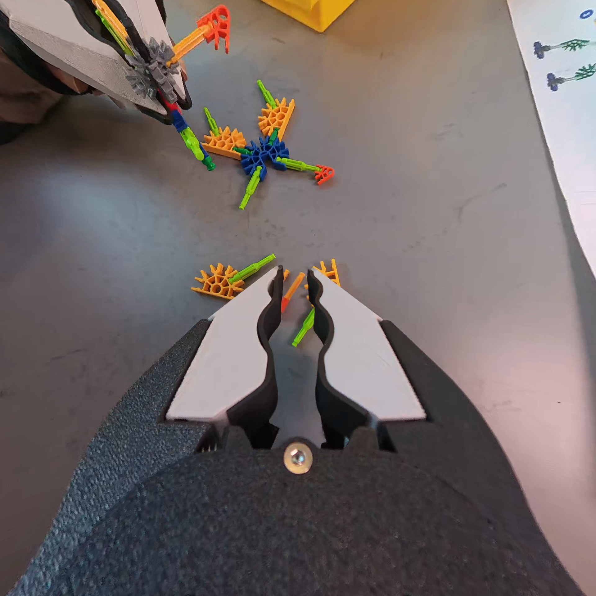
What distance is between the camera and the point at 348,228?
181mm

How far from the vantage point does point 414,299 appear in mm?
164

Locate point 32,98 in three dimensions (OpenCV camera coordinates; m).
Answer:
(-0.240, -0.181, 0.226)

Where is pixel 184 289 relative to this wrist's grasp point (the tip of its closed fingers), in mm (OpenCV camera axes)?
(-84, 8, 33)

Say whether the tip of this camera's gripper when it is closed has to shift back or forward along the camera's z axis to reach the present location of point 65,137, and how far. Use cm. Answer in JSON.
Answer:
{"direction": "forward", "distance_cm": 8.0}

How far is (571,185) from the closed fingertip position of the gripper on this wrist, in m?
0.191

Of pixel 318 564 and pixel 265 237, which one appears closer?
pixel 318 564

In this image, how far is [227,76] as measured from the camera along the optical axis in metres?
0.225

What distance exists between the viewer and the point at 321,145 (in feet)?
0.649

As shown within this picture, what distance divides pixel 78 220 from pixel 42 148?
0.309 feet

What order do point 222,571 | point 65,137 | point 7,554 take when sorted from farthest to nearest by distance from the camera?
point 65,137 > point 7,554 > point 222,571

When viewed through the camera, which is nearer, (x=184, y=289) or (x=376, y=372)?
(x=376, y=372)

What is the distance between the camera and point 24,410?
18.0cm

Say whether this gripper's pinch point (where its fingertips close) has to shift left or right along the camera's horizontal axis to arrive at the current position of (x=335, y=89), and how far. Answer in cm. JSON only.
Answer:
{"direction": "right", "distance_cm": 3.1}

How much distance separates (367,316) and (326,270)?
83 millimetres

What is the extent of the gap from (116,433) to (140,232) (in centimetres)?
18.5

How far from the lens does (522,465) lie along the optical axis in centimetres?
13.8

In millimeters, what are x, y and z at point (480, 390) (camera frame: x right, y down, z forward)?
(109, 55, 148)

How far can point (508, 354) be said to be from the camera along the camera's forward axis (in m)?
0.151

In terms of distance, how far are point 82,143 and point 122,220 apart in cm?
9.6

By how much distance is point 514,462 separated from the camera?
5.46 inches

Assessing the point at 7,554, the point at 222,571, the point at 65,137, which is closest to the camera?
the point at 222,571

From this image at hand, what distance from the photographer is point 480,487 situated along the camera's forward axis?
51 millimetres

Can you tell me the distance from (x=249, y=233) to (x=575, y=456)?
237 millimetres

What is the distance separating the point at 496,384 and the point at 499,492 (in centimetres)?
12.5

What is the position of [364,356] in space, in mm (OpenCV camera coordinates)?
(21, 19, 81)
